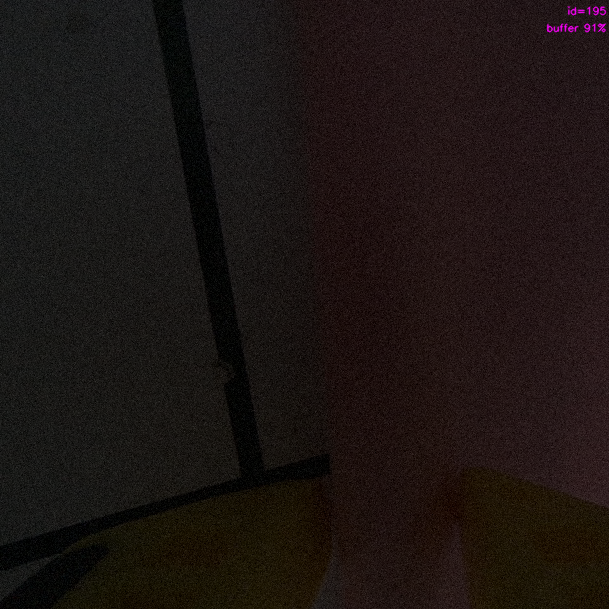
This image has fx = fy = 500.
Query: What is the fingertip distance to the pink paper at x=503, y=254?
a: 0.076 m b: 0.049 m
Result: b
